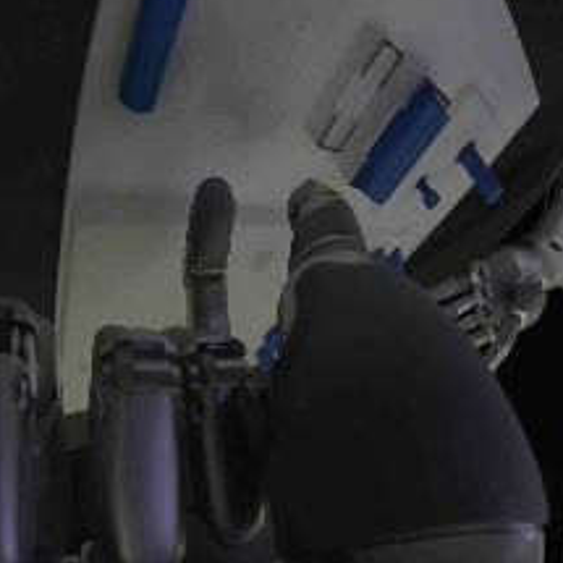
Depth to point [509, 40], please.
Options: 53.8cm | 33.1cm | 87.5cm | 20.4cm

20.4cm

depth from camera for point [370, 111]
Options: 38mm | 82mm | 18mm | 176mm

176mm

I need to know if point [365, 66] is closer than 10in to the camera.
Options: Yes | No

Yes

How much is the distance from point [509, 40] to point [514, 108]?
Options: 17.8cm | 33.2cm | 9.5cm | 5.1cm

9.5cm

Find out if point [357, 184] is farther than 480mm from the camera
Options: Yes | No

No

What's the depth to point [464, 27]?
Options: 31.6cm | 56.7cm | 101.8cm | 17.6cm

17.6cm

